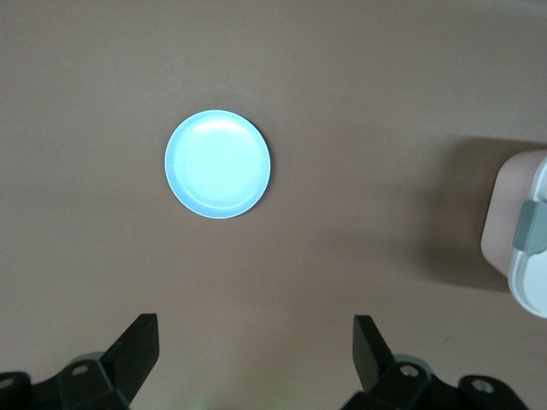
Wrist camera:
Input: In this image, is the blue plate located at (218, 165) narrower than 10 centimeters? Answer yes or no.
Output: no
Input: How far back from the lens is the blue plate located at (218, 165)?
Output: The photo places the blue plate located at (218, 165) at a depth of 58.2 centimeters.
